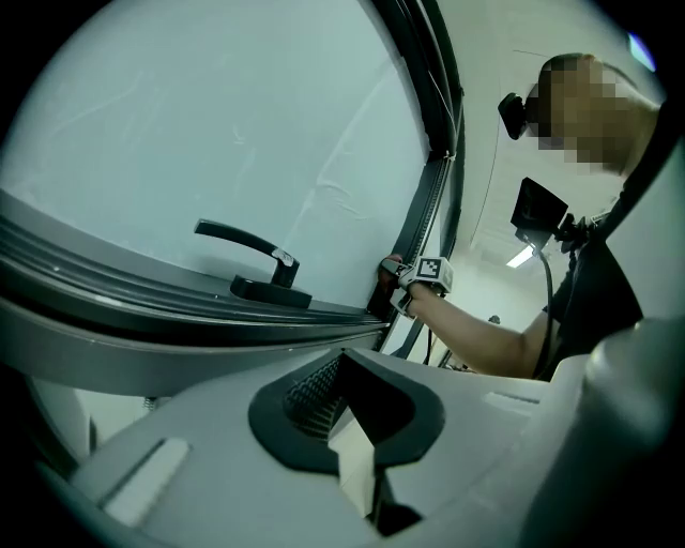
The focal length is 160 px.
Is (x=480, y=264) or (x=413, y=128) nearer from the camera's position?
(x=413, y=128)

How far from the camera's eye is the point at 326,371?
86 millimetres

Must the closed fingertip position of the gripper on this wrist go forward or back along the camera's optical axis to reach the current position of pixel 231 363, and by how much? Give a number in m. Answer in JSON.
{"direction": "forward", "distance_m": 0.033}

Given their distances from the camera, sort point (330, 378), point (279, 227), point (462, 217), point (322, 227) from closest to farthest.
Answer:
point (330, 378) → point (279, 227) → point (322, 227) → point (462, 217)

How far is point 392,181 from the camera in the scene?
0.411m

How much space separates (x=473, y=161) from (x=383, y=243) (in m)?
1.833

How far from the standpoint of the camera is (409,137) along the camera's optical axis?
0.409m

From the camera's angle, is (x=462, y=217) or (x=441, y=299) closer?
(x=441, y=299)

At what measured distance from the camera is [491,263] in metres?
2.901

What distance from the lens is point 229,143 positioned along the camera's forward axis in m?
0.127

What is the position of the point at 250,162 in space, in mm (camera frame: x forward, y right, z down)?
(155, -110, -133)

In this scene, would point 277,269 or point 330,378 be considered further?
point 277,269

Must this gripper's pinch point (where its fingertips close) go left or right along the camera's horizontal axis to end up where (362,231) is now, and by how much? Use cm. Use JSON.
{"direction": "right", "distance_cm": 3.8}

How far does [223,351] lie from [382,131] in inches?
19.88

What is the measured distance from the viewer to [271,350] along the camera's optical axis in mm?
183

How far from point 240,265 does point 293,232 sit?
0.303ft

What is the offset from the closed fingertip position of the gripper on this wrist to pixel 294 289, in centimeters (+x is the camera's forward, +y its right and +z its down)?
(11.4, -7.7, -3.0)

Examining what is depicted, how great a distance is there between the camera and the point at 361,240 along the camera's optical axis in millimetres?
387

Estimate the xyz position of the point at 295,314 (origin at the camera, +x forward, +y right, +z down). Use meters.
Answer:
(0.208, -0.063, 0.055)

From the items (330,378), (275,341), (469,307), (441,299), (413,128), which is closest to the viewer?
(330,378)

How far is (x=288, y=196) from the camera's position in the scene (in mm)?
210

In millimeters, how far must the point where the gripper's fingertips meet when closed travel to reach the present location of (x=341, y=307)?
282

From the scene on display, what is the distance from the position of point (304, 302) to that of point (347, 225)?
7.29 inches

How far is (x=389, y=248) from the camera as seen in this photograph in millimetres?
534

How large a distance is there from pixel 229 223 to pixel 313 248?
0.468ft

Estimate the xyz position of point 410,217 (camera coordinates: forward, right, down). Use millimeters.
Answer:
(556, 250, -206)

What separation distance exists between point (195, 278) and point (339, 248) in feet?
0.844
